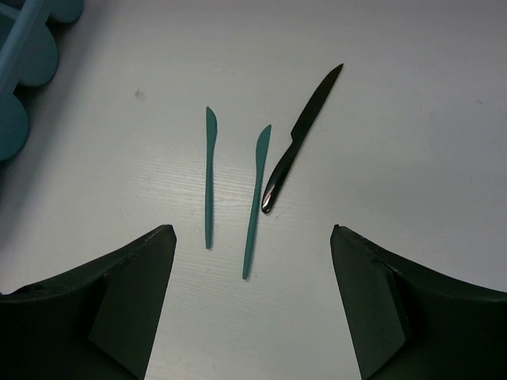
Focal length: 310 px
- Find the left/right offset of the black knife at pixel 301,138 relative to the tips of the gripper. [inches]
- 2.3 inches right
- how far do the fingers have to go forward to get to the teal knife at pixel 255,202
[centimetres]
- about 14.3 centimetres
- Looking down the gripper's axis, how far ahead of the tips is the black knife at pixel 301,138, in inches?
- about 8.2 inches
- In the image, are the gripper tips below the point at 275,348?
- no
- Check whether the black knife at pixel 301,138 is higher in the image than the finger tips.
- yes
